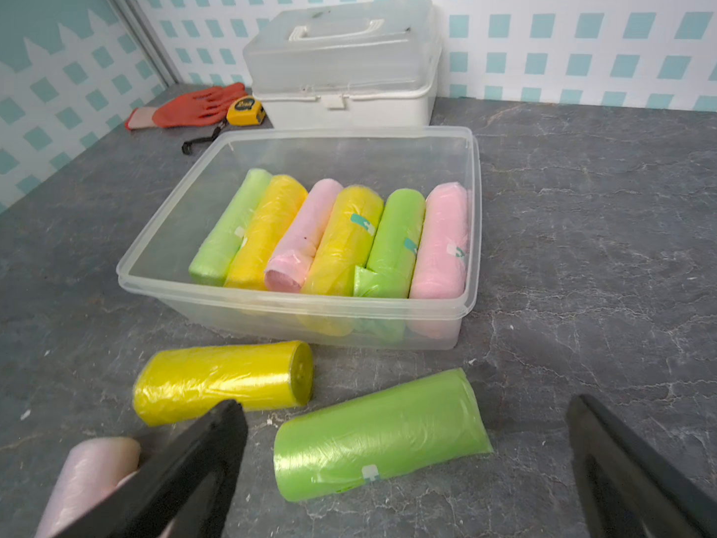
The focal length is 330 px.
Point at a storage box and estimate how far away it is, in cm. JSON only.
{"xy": [388, 159], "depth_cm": 38.7}
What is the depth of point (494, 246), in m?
0.364
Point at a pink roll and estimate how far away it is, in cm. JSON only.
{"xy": [289, 264], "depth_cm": 30.9}
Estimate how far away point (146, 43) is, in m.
0.711
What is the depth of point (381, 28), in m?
0.438
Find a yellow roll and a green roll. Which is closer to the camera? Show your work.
Yellow roll: at (263, 376), depth ≈ 25.8 cm
Green roll: at (408, 427), depth ≈ 22.7 cm
Compare the depths: 22.7 < 25.8
Answer: green roll
